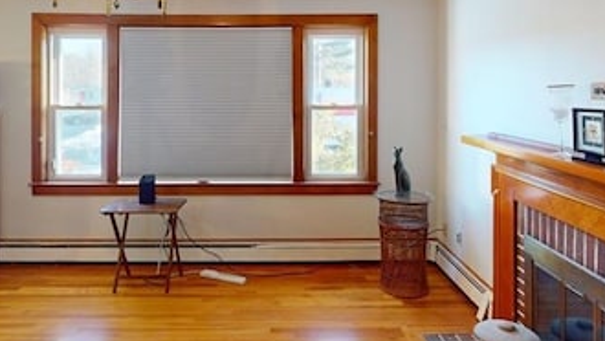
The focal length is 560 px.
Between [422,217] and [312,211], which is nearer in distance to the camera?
[422,217]

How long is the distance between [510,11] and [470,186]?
1.33m

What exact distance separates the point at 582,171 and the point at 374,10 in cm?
299

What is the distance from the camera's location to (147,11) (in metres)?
4.71

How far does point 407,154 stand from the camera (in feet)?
16.2

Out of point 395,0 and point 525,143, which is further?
point 395,0

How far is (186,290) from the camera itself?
169 inches

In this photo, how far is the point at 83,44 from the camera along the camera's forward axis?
482 centimetres

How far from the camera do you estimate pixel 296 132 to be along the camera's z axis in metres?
4.88

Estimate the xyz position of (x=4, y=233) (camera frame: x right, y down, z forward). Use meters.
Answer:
(-2.59, 0.54, 4.87)

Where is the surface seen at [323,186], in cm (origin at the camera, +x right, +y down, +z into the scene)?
(18, 13, 492)

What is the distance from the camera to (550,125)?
2.87 metres

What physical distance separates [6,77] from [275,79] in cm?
231

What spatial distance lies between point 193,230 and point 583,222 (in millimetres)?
3329

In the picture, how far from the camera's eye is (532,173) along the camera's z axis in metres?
2.77

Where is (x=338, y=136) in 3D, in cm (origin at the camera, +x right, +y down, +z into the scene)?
(31, -31, 497)

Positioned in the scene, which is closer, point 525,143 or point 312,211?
point 525,143

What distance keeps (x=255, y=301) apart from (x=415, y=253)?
1.21 meters

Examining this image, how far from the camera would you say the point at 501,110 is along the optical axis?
3.52 meters

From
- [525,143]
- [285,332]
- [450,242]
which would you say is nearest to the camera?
[525,143]

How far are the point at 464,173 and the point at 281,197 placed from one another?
1574 millimetres

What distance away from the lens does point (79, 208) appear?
16.0 ft

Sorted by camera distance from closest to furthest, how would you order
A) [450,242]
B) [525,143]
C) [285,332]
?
[525,143] < [285,332] < [450,242]
